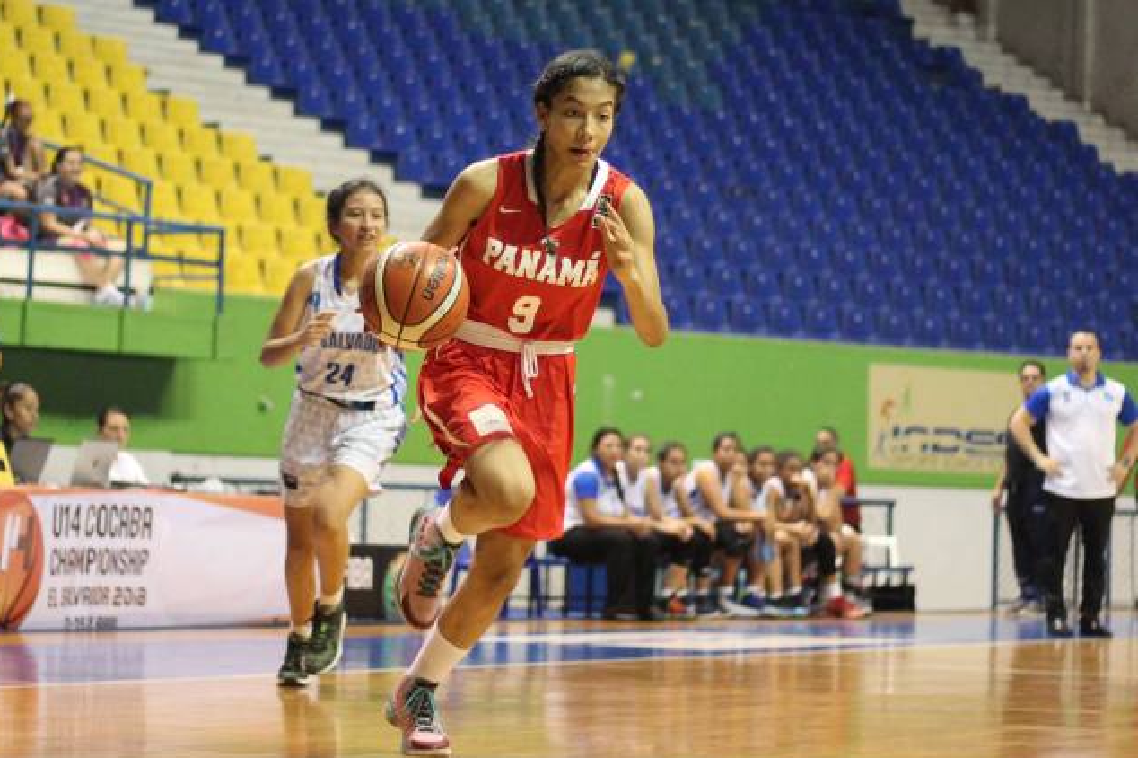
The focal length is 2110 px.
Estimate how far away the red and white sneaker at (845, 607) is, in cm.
1945.3
